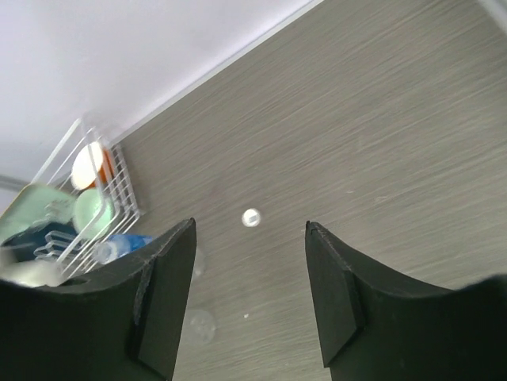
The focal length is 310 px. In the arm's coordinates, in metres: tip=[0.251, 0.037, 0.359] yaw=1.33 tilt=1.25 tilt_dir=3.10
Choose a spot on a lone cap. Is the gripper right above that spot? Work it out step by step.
Lone cap: at (250, 217)
Going straight down, the gripper lands at: (380, 269)
Error right in the image ≈ -0.208 m
Error up in the image ≈ 0.097 m
Image right, in the arm's axes = (cos(yaw), sin(yaw)) = (cos(1.33), sin(1.33)) = (0.238, 0.971)
Image up, in the arm's axes = (-sin(yaw), cos(yaw)) = (-0.971, 0.238)
Move = error right × image right + error up × image up = -0.208 × (0.238, 0.971) + 0.097 × (-0.971, 0.238) = (-0.144, -0.179) m
Goal = tip + move = (0.251, 0.037) + (-0.144, -0.179) = (0.107, -0.142) m
Distance to move = √((-0.144)² + (-0.179)²) = 0.230 m
Lined up (within 0.02 m)? 0.230 ≥ 0.02, so no
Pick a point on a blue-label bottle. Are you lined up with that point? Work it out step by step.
Blue-label bottle: at (119, 248)
Going straight down, the gripper lands at: (380, 269)
Error right in the image ≈ -0.319 m
Error up in the image ≈ 0.028 m
Image right, in the arm's axes = (cos(yaw), sin(yaw)) = (cos(1.33), sin(1.33)) = (0.238, 0.971)
Image up, in the arm's axes = (-sin(yaw), cos(yaw)) = (-0.971, 0.238)
Move = error right × image right + error up × image up = -0.319 × (0.238, 0.971) + 0.028 × (-0.971, 0.238) = (-0.103, -0.303) m
Goal = tip + move = (0.251, 0.037) + (-0.103, -0.303) = (0.148, -0.266) m
Distance to move = √((-0.103)² + (-0.303)²) = 0.320 m
Lined up (within 0.02 m)? 0.320 ≥ 0.02, so no
